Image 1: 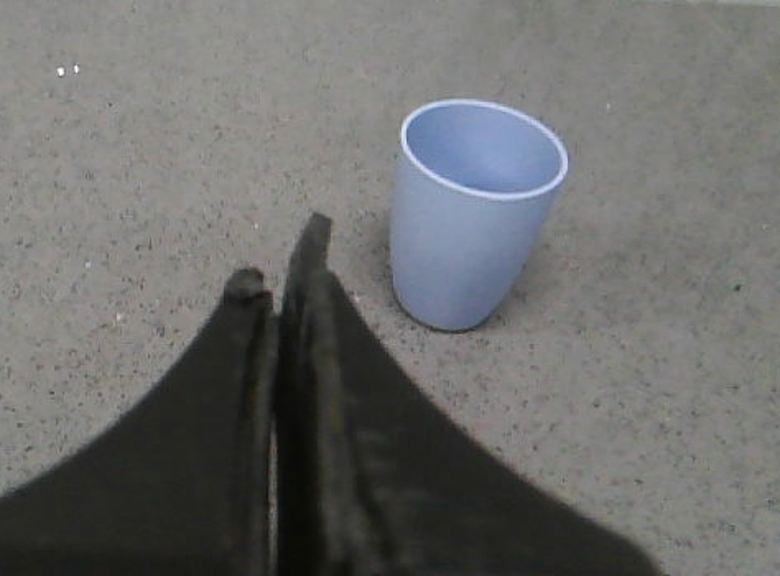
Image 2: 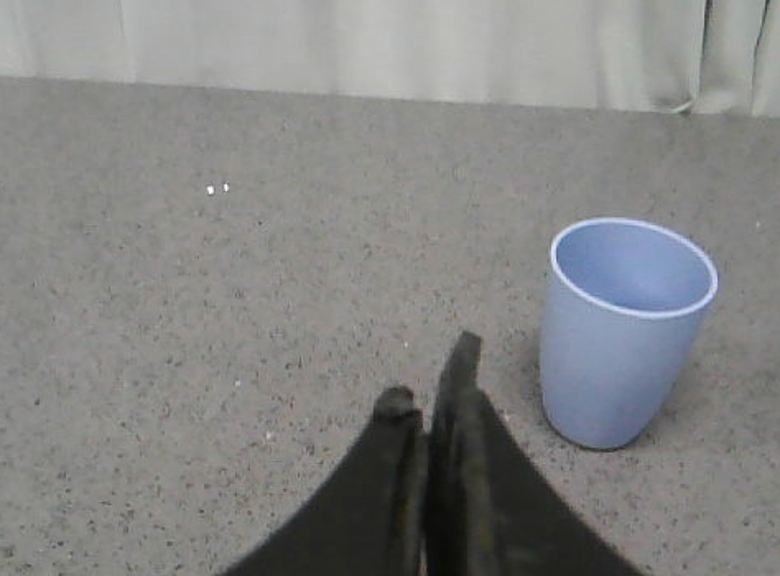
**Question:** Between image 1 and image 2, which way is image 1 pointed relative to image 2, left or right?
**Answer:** right

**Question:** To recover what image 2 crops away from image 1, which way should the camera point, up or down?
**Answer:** down

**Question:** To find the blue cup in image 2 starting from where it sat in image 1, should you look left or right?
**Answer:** right

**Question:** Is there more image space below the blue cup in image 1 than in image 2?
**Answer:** yes

